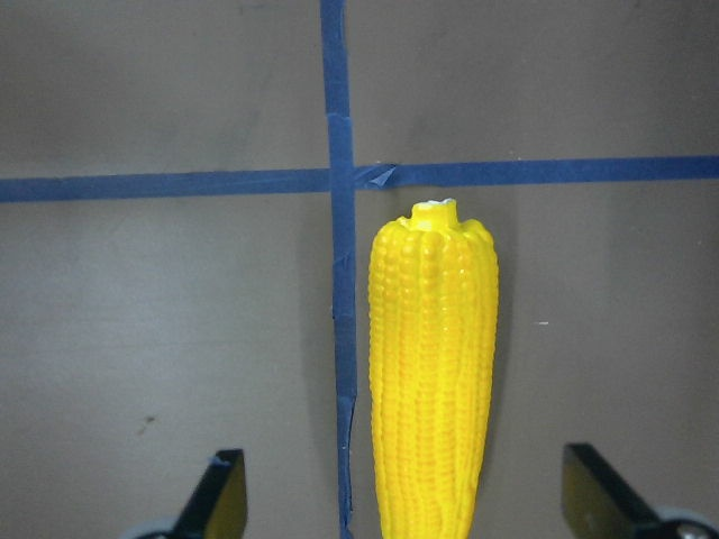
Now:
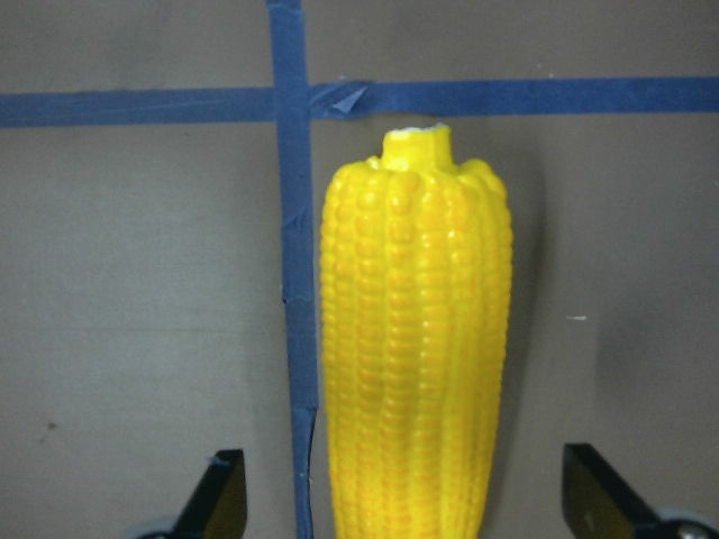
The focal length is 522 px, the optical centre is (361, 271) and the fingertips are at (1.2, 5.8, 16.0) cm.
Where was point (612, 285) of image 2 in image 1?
[566, 299]
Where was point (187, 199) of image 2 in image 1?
[264, 246]
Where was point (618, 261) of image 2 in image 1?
[569, 282]
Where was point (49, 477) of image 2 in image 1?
[145, 460]
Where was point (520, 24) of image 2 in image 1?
[499, 124]
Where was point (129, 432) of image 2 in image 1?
[211, 422]
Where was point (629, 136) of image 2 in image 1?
[572, 198]
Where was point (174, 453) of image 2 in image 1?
[245, 436]
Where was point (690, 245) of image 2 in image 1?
[618, 270]
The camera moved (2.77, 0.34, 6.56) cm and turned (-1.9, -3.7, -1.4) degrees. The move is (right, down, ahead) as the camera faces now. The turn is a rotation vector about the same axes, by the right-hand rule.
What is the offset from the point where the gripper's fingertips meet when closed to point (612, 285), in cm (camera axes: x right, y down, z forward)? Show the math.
Same point in image 1: (566, 299)
Lens distortion: small
With the camera's turn undone = (566, 299) rotated by (1.9, 3.7, 1.4) degrees = (605, 288)
Disparity in x = 605 - 612 = -7 px, too small to triangulate
Depth: about 16.7 cm
Right of the camera = (x - centre x) * depth / focal length = (612 - 361) * 16.7 / 522 = 8.0 cm
Down from the camera = (y - centre y) * depth / focal length = (285 - 271) * 16.7 / 522 = 0.4 cm
Offset = (right, down, depth) - fingertips = (8.0, 0.4, 16.7) - (1.2, 5.8, 16.0) = (6.8, -5.4, 0.7) cm
If I closed now, would that point be between the fingertips? no
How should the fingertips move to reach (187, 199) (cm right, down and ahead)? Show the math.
Same point in image 1: (264, 246)
Lens distortion: small
With the camera's turn undone = (264, 246) rotated by (1.9, 3.7, 1.4) degrees = (299, 227)
Disparity in x = 299 - 187 = 112 px
Pixels from centre = 299 - 361 = -62 px
Depth = (focal length * move right - pixels from centre * move ahead) / disparity = (522 * 2.77 - (-62) * 6.56) / 112 = (1445.94 - (-406.72)) / 112 = 1852.66 / 112 = 16.5 cm
Right of the camera = (x - centre x) * depth / focal length = (187 - 361) * 16.5 / 522 = -5.5 cm
Down from the camera = (y - centre y) * depth / focal length = (199 - 271) * 16.5 / 522 = -2.3 cm
Offset = (right, down, depth) - fingertips = (-5.5, -2.3, 16.5) - (1.2, 5.8, 16.0) = (-6.7, -8.1, 0.5) cm
If I closed now, would that point be between the fingertips? no
